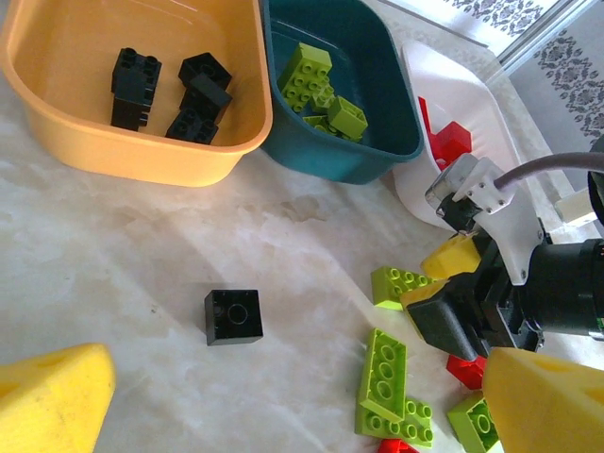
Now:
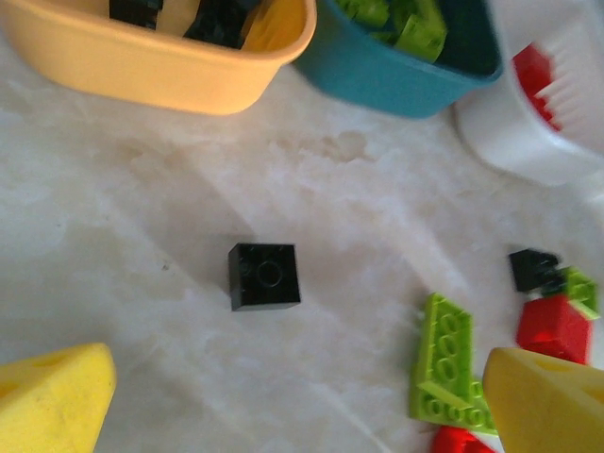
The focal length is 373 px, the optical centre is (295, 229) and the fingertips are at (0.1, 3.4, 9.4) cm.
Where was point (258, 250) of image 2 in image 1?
[228, 295]
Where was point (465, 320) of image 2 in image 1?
[401, 350]
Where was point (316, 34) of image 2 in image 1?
[272, 130]
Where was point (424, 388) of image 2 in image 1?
[364, 406]
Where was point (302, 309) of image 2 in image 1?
[265, 342]
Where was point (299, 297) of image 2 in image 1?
[262, 332]
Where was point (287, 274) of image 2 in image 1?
[252, 313]
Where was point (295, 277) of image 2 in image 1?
[259, 316]
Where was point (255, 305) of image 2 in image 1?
[226, 339]
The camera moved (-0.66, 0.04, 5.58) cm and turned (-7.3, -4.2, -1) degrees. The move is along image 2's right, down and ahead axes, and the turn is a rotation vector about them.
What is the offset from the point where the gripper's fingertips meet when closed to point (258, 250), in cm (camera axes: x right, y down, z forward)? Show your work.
Same point in image 1: (228, 295)
Lens distortion: small
Corrected for the turn = (228, 295) rotated by (7.3, 4.2, 1) degrees = (256, 245)
Parallax in y = 245 − 250 = -5 px, too small to triangulate
Estimated depth ≈ 19.0 cm
Right of the camera = (x − centre x) × depth ÷ focal length = (258 − 295) × 19.0 ÷ 373 = -1.9 cm
Down from the camera = (y − centre y) × depth ÷ focal length = (250 − 229) × 19.0 ÷ 373 = 1.1 cm
From the fingertips = (right, down, depth) − fingertips = (-1.9, 1.1, 19.0) − (0.1, 3.4, 9.4) = (-2.0, -2.3, 9.6) cm
Between the fingers? no
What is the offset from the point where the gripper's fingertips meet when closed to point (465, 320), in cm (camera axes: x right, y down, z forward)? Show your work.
Same point in image 1: (401, 350)
Lens distortion: small
Corrected for the turn = (401, 350) rotated by (7.3, 4.2, 1) degrees = (425, 303)
Parallax in x = 425 − 465 = -40 px
Pixels from centre = 425 − 295 = 130 px
Depth = (focal length × move right − pixels from centre × move ahead) ÷ parallax = (373 × (-0.66) − 130 × 5.58) ÷ (-40) = (-246.18 − 725.4) ÷ (-40) = -971.58 ÷ (-40) = 24.3 cm
Right of the camera = (x − centre x) × depth ÷ focal length = (465 − 295) × 24.3 ÷ 373 = 11.1 cm
Down from the camera = (y − centre y) × depth ÷ focal length = (320 − 229) × 24.3 ÷ 373 = 5.9 cm
From the fingertips = (right, down, depth) − fingertips = (11.1, 5.9, 24.3) − (0.1, 3.4, 9.4) = (11.0, 2.5, 14.9) cm
Between the fingers? no
